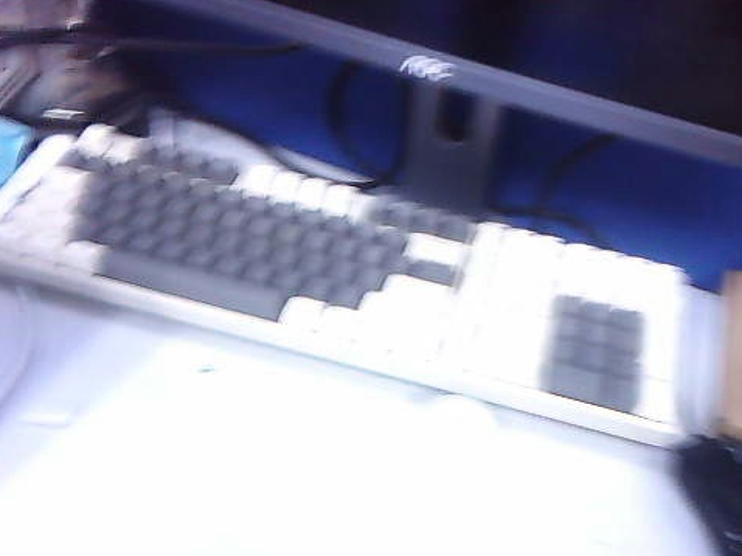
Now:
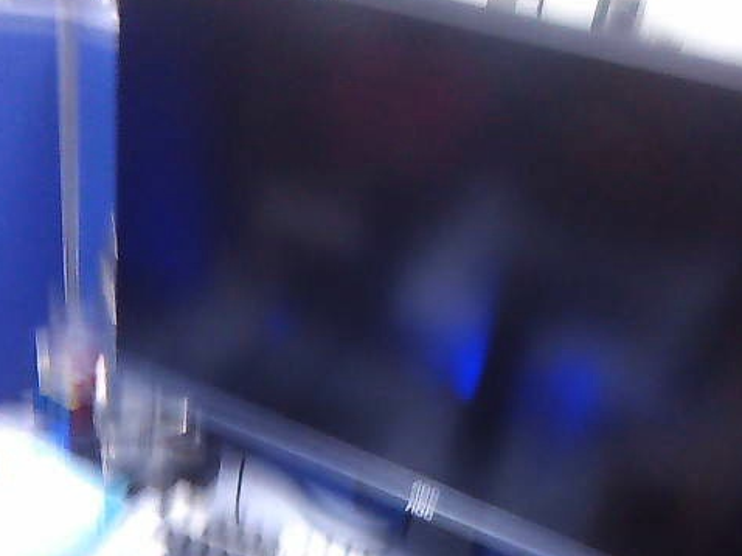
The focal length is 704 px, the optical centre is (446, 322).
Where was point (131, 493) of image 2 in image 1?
[27, 120]
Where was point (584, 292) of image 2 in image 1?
out of view
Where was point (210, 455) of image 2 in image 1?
[131, 80]
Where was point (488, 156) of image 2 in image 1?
out of view
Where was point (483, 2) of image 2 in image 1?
out of view
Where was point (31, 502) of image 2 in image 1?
out of view
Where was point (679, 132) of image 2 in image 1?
out of view
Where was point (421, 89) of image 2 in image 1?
out of view
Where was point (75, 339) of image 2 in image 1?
out of view
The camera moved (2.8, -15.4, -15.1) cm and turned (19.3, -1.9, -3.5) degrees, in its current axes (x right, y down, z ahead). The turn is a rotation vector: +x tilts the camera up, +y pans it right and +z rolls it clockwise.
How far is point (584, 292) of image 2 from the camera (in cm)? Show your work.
Same point in image 1: out of view, so can't triangulate
Depth ≈ 46.0 cm
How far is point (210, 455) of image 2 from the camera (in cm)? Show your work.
Same point in image 1: (131, 80)
Lens distortion: small
With the camera's turn undone = (131, 80) rotated by (-19.3, 1.9, 3.5) degrees = (183, 311)
Disparity in y = 311 − 455 = -144 px
Pixels from centre = 311 − 322 = -11 px
Depth = (focal length × move down − pixels from centre × move ahead) / disparity = (704 × (-15.4) − (-11) × (-15.1)) / (-144) = (-10841.6 − 166.1) / (-144) = -11007.7 / (-144) = 76.4 cm
